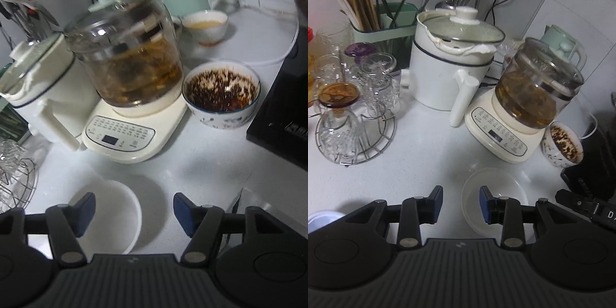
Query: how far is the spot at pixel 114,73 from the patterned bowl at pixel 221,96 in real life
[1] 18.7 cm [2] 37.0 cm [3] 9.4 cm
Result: [1]
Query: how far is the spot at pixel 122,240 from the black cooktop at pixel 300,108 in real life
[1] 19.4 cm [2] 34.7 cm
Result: [2]
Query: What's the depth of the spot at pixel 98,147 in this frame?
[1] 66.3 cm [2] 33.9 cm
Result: [2]
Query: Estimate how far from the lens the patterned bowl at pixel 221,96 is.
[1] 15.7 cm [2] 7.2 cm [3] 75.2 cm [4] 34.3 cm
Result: [4]
